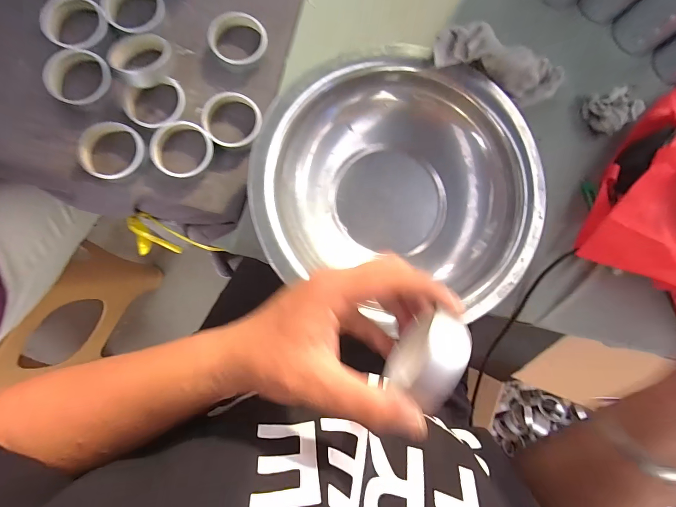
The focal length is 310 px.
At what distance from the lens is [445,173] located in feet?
1.23

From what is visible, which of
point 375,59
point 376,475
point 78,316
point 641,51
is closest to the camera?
point 376,475

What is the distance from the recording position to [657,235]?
1.127ft

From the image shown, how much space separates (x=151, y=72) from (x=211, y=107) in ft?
0.24

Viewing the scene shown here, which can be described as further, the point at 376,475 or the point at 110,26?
the point at 110,26

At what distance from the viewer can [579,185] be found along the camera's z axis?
0.42 meters

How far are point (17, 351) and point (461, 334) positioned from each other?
0.82m

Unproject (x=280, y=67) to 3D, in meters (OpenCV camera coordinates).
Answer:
(-0.072, -0.231, 0.391)

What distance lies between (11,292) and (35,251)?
0.220ft

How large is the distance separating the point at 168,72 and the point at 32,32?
0.16 meters

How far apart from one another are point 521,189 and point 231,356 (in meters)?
0.34

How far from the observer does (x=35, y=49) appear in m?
0.36

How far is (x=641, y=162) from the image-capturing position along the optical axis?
0.36 metres

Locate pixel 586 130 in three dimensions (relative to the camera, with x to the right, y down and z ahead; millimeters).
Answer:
(337, -167, 424)

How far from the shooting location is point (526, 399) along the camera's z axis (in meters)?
0.91

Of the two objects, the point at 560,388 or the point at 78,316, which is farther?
the point at 78,316

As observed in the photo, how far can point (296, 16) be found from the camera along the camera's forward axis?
1.289 feet

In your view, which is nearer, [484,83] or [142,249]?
[484,83]

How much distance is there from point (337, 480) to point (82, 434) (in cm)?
17.2

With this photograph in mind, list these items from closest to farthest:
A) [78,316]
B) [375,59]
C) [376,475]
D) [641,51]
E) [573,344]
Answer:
[376,475] → [375,59] → [641,51] → [573,344] → [78,316]

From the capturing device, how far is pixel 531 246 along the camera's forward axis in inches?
13.26

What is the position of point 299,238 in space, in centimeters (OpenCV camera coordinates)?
(-4.0, -1.6, 32.9)

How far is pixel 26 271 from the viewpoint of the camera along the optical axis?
48.4cm
